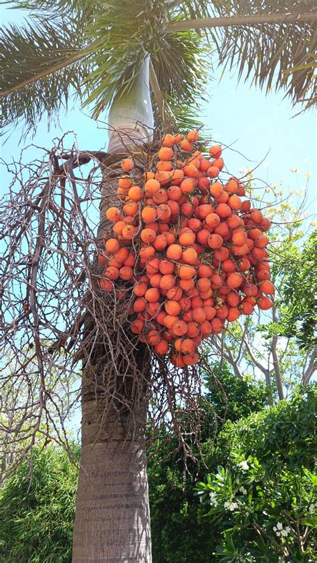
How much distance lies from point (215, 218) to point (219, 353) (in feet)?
2.42

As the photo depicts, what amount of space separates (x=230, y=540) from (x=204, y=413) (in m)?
2.25

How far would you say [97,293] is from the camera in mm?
1734

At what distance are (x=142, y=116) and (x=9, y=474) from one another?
6.69ft

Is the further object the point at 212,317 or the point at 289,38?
the point at 289,38

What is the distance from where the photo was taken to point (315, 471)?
4203 mm

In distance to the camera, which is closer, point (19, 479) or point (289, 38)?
point (289, 38)

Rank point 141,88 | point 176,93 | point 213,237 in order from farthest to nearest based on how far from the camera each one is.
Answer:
1. point 176,93
2. point 141,88
3. point 213,237

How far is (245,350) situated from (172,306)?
10502 millimetres

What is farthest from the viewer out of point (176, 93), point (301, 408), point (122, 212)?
point (176, 93)

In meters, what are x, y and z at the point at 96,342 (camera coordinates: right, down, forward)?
(-0.23, 0.23, 1.68)

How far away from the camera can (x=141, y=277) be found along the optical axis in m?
1.65

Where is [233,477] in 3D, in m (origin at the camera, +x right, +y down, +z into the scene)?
(0.79, 2.07, 4.70)

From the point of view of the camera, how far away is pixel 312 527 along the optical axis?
3.98 m

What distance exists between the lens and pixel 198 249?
160 cm

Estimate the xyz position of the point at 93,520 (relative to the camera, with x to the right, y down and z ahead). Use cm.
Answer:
(-25, 91, 170)

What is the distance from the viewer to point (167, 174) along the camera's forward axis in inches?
63.3

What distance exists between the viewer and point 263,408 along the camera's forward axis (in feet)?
19.7

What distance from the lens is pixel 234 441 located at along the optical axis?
5586mm

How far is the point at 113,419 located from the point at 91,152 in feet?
4.38

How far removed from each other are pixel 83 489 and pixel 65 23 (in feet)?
13.0

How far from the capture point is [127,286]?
5.95 feet

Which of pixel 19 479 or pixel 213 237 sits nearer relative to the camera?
pixel 213 237
